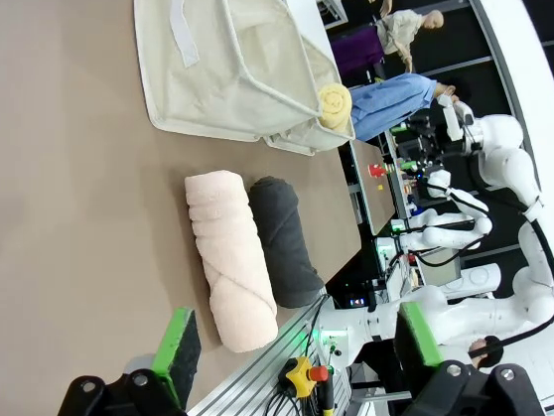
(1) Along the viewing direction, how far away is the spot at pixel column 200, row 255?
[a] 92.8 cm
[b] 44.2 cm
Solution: [b]
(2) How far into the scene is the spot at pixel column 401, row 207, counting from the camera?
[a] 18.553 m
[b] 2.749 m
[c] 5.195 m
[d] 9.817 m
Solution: [b]
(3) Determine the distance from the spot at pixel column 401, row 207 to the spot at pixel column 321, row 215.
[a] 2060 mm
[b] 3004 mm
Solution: [a]
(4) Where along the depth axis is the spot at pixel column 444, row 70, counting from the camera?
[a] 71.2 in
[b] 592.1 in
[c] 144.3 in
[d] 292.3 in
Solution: [c]
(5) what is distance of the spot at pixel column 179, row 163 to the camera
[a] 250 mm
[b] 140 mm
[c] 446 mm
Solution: [c]
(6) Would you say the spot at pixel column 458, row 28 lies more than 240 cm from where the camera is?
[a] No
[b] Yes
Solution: [b]
